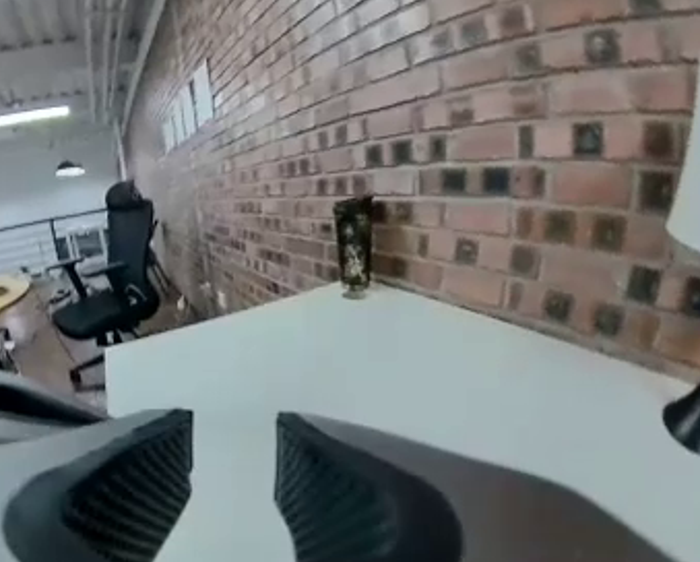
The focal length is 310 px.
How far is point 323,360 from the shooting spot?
47.0cm

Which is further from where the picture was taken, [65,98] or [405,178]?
[65,98]

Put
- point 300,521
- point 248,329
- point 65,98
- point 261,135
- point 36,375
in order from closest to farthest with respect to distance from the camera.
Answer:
point 300,521 < point 248,329 < point 261,135 < point 36,375 < point 65,98

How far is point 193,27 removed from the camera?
119.0cm

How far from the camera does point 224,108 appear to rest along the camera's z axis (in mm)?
1157

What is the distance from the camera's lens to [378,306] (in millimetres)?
647

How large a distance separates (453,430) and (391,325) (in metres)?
0.248

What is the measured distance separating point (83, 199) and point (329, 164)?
171.88 inches

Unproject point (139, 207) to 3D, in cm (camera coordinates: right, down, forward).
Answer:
(-113.4, -40.8, 140.7)

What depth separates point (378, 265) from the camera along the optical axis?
2.517ft

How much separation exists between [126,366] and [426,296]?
1.939 ft

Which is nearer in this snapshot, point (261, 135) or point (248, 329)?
point (248, 329)

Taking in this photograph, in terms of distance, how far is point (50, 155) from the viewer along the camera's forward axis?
273.1 centimetres

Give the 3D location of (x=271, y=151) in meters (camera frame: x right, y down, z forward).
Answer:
(-0.245, -0.439, 0.980)

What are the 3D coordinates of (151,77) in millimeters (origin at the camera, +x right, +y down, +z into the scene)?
(-1612, -1832, 2014)

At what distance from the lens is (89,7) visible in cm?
125.1

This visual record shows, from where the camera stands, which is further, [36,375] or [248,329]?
[36,375]

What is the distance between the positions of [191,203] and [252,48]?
47.57 inches

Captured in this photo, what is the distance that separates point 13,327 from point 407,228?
347.6 centimetres

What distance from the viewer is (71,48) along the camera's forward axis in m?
1.963

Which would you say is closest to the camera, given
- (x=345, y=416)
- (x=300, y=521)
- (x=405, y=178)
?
(x=300, y=521)

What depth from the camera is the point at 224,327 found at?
553 millimetres

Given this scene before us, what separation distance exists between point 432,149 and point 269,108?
24.46 inches
